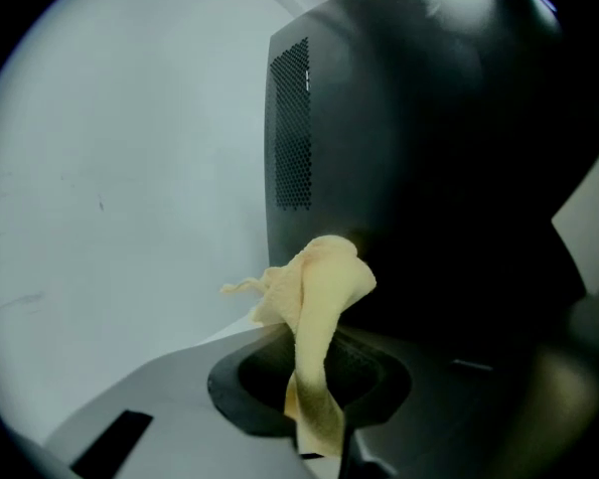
(1) point (x=372, y=336) or point (x=369, y=283) nearer to camera
[A] point (x=372, y=336)
[B] point (x=369, y=283)
Solution: A
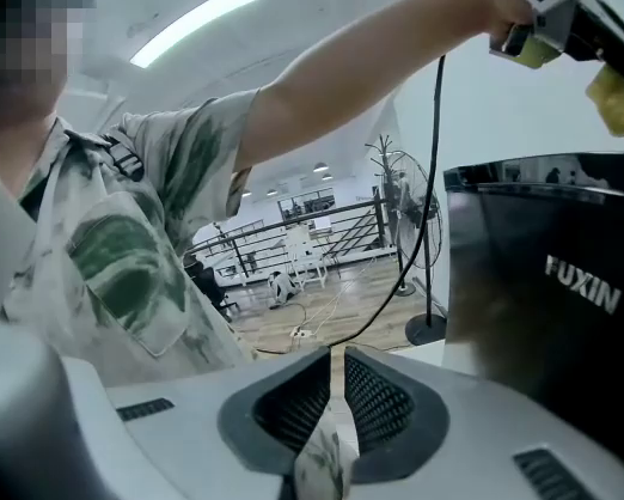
(2) point (x=271, y=285) or point (x=507, y=279) nearer to camera
[A] point (x=507, y=279)
[B] point (x=271, y=285)
Solution: A
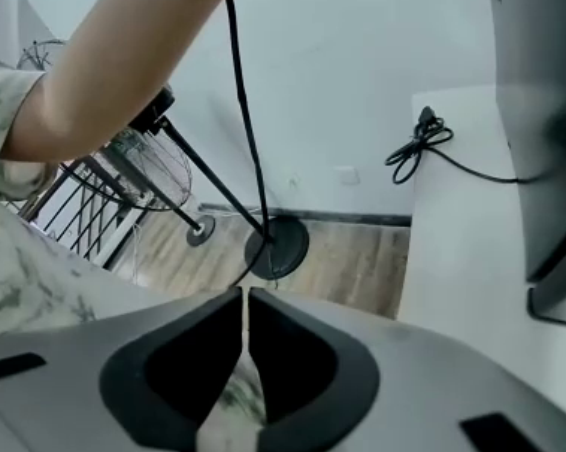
(3) point (x=235, y=106) or point (x=432, y=284) nearer to camera
[A] point (x=235, y=106)
[B] point (x=432, y=284)
Solution: B
